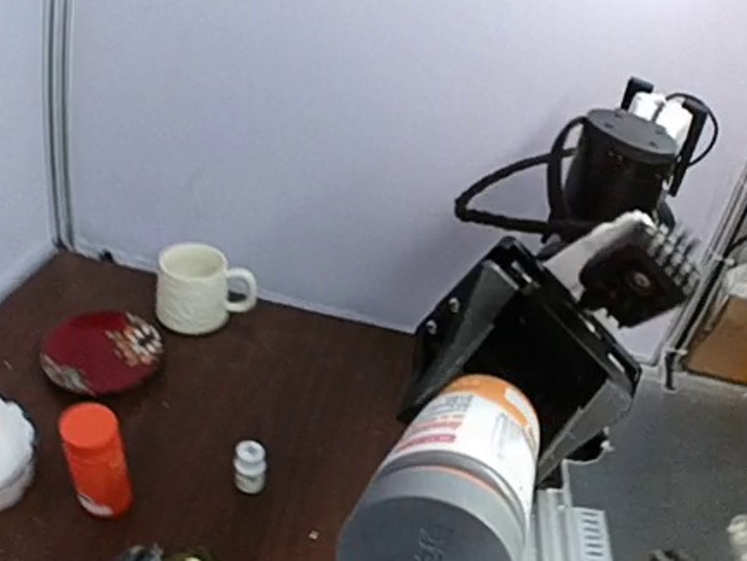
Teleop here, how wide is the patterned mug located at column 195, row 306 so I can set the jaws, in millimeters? ~132 mm.
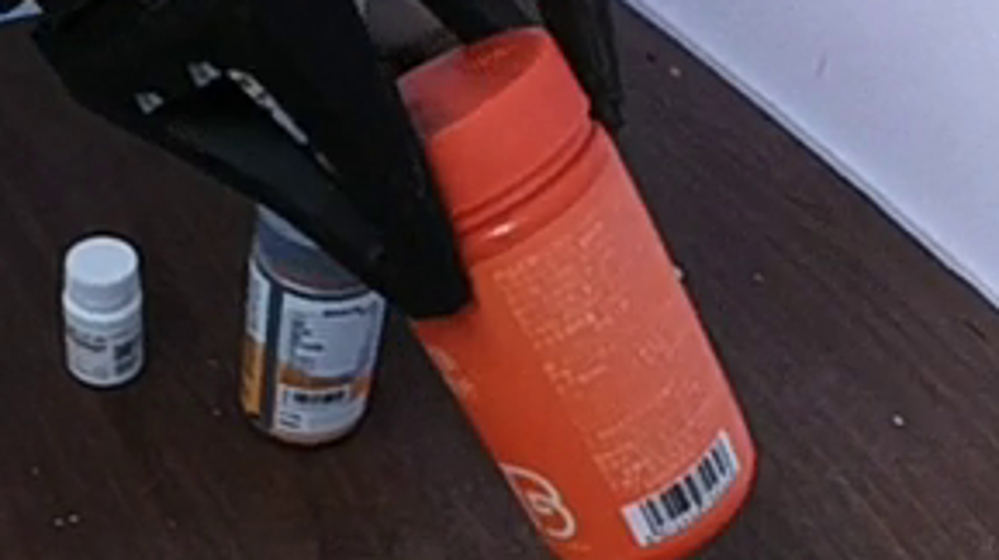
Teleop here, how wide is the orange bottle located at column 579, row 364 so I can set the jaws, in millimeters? ~49 mm.
